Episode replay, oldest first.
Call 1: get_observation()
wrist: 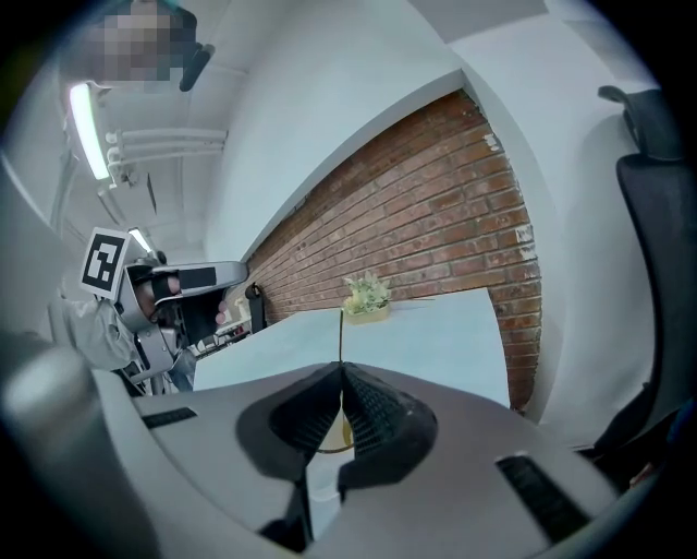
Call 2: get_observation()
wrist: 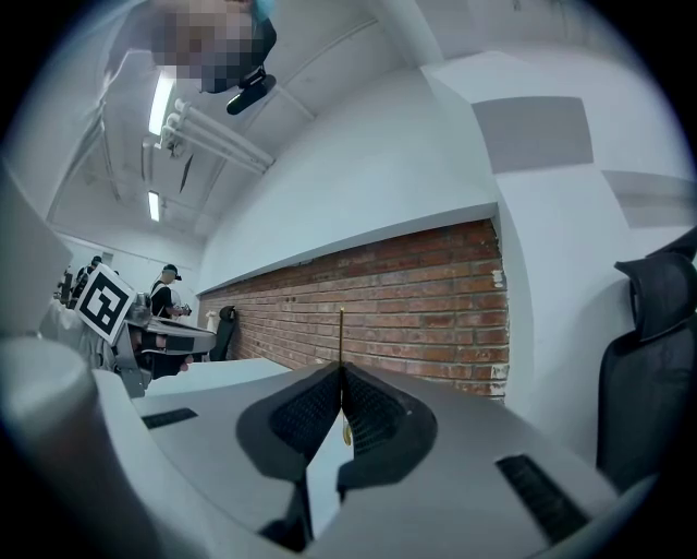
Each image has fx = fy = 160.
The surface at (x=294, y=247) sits 0.90 m from the camera.
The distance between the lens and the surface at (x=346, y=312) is 0.77 m.
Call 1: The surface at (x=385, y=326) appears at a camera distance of 0.51 m.
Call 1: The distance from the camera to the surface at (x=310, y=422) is 0.07 m.
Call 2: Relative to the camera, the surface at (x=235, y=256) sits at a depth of 1.57 m.
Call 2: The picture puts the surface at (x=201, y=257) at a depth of 3.67 m.
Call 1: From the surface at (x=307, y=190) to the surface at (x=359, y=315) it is 0.67 m.
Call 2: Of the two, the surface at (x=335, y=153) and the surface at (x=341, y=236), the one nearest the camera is the surface at (x=341, y=236).
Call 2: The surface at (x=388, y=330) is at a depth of 0.63 m.
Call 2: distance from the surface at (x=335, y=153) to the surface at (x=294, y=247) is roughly 0.65 m
